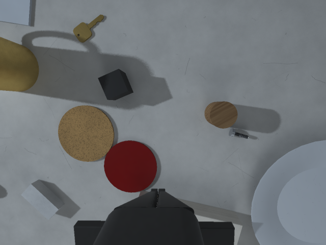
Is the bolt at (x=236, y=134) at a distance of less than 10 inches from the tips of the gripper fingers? yes
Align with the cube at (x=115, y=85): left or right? My answer: left.
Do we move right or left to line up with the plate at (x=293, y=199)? Right.
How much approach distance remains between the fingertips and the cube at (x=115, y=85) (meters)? Approx. 0.117 meters.
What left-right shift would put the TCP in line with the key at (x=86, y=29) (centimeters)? My estimate is 13.1 centimeters left.
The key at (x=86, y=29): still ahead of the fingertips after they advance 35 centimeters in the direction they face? no
